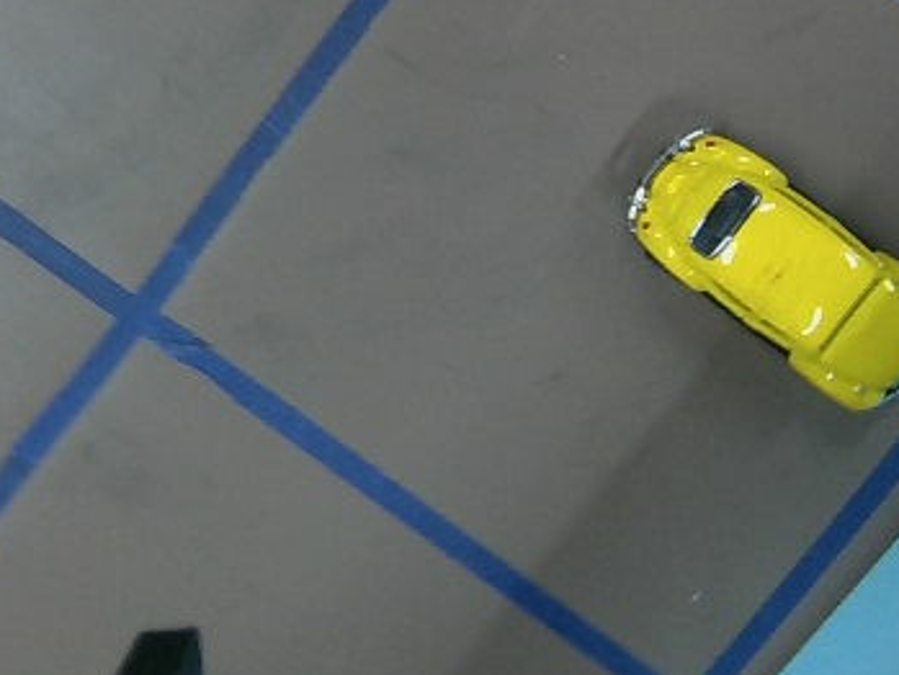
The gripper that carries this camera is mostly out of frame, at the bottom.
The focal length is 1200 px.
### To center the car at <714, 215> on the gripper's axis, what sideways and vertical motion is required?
2.5 in right / 1.3 in up

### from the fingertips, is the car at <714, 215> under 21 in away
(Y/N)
Y

